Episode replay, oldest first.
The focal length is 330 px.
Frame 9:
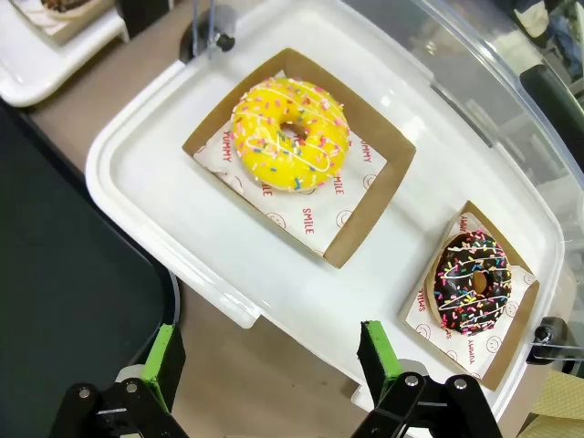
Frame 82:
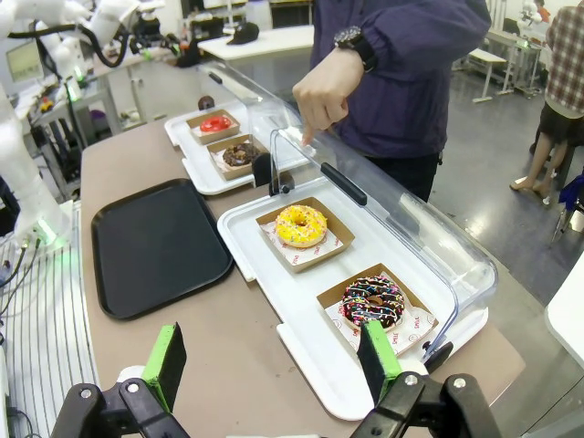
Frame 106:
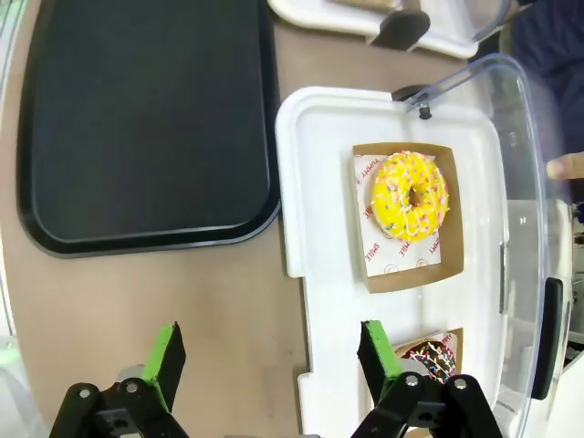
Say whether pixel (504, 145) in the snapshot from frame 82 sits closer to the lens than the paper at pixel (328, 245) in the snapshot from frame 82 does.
no
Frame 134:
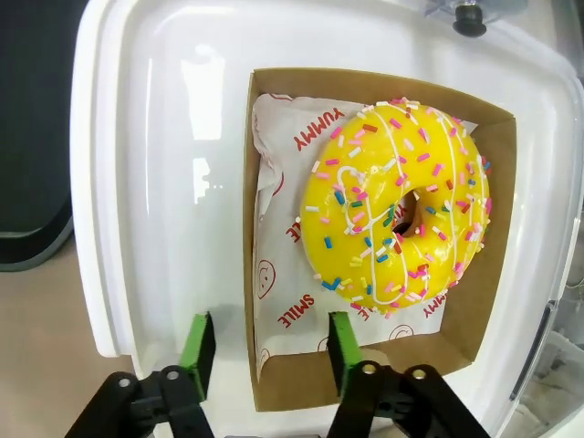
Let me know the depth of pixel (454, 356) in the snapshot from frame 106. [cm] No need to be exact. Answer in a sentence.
From the look of it, pixel (454, 356) in the snapshot from frame 106 is 33cm from the camera.
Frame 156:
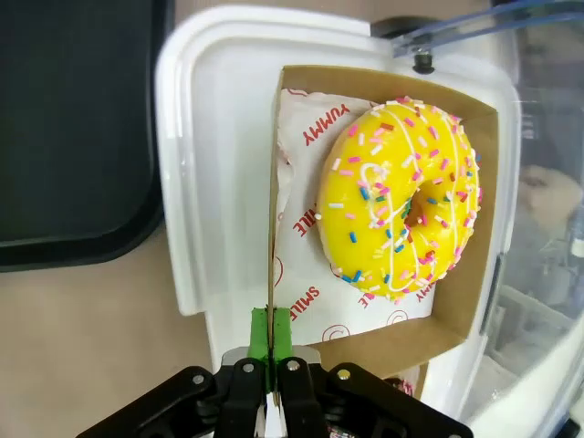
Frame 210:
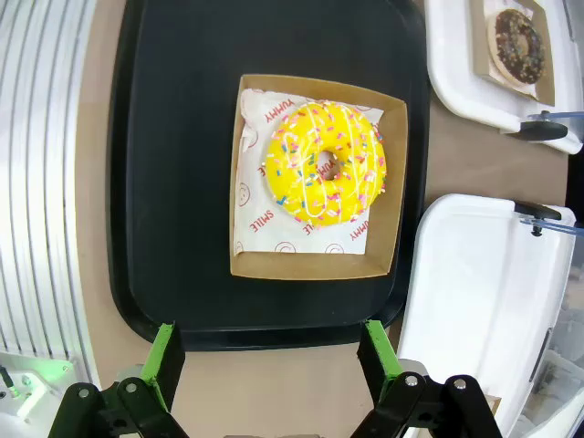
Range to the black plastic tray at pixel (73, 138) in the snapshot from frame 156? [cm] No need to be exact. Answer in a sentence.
From where the picture was taken, the black plastic tray at pixel (73, 138) in the snapshot from frame 156 is about 16cm away.
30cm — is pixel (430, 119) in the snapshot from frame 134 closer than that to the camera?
yes
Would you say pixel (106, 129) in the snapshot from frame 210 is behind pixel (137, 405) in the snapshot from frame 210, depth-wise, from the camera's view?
yes
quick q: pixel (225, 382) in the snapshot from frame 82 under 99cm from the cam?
yes
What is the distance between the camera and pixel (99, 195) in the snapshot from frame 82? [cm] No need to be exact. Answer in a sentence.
The range from the camera to pixel (99, 195) in the snapshot from frame 82 is 75cm.
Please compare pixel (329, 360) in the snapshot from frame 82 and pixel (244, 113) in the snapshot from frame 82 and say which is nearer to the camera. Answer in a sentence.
Between pixel (329, 360) in the snapshot from frame 82 and pixel (244, 113) in the snapshot from frame 82, the one more in the foreground is pixel (329, 360) in the snapshot from frame 82.
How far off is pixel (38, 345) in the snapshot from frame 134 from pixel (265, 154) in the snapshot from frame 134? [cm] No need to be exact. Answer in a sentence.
Pixel (265, 154) in the snapshot from frame 134 and pixel (38, 345) in the snapshot from frame 134 sit about 16cm from each other.
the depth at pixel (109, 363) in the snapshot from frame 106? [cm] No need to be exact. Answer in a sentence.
Pixel (109, 363) in the snapshot from frame 106 lies at roughly 27cm from the camera.
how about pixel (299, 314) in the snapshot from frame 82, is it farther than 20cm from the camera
yes
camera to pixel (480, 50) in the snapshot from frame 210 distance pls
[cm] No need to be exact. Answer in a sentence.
From where the picture was taken, pixel (480, 50) in the snapshot from frame 210 is about 27cm away.
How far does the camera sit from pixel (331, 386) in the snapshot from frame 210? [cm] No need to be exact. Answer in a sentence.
Seen from the camera, pixel (331, 386) in the snapshot from frame 210 lies at a depth of 31cm.
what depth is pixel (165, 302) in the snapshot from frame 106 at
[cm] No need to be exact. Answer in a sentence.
In camera coordinates, pixel (165, 302) in the snapshot from frame 106 has a depth of 28cm.
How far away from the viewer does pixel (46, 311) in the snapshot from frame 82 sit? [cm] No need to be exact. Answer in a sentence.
In camera coordinates, pixel (46, 311) in the snapshot from frame 82 has a depth of 66cm.
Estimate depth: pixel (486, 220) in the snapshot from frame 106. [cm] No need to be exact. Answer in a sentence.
Pixel (486, 220) in the snapshot from frame 106 is at a depth of 39cm.
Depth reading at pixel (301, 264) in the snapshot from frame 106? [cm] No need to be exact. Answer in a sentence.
Pixel (301, 264) in the snapshot from frame 106 sits 29cm from the camera.
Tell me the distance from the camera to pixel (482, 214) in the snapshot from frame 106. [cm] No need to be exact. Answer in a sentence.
In camera coordinates, pixel (482, 214) in the snapshot from frame 106 has a depth of 39cm.
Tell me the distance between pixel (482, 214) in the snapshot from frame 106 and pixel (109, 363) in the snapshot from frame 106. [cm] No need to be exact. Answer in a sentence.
The Euclidean distance from pixel (482, 214) in the snapshot from frame 106 to pixel (109, 363) in the snapshot from frame 106 measures 47cm.
